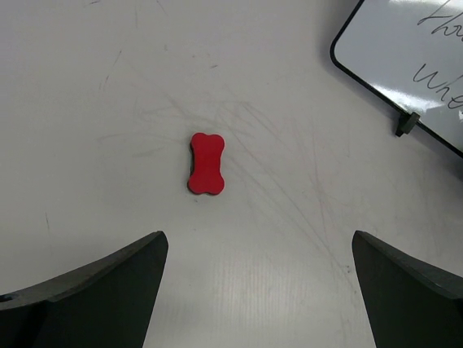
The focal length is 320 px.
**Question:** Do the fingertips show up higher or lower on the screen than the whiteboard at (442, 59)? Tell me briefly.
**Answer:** The fingertips are lower in the image.

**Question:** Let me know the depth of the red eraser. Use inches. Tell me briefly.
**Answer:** Close to 14.4 inches.

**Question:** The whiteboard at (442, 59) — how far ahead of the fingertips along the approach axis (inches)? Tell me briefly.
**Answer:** Roughly 14.0 inches ahead of the tips.

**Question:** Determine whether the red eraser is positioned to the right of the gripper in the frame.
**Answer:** no

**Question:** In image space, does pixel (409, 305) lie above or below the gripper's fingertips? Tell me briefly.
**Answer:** In the 2D image, pixel (409, 305) is below the gripper's fingertips.

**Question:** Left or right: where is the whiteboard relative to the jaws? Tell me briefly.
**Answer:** Right, judging by the image.

